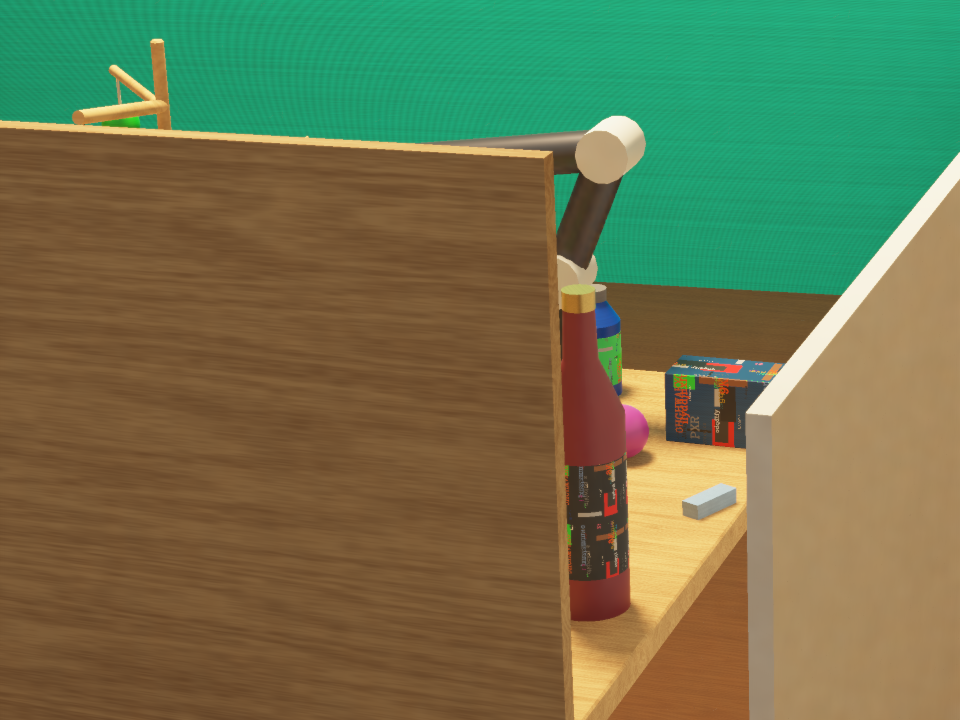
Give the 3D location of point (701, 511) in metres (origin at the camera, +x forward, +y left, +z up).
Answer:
(2.531, -0.217, -0.148)

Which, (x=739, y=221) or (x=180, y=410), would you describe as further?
(x=739, y=221)

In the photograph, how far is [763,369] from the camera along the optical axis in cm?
270.8

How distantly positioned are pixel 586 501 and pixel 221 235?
0.445 meters

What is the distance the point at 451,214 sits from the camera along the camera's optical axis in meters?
1.959

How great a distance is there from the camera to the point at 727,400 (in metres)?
2.694

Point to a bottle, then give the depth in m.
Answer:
(593, 468), 2.275 m

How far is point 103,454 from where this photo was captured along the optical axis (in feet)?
7.062

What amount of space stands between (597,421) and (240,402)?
1.135ft

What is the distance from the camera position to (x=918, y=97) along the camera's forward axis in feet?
17.772

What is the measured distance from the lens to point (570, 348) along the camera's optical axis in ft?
7.428

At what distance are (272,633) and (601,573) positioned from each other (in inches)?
12.83

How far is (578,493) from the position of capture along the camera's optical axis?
228.3 centimetres

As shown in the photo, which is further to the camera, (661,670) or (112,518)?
(661,670)

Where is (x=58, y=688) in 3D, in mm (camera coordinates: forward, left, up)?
(2252, 367, -286)

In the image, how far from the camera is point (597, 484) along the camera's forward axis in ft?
7.482

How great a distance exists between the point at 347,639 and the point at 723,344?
10.786 feet
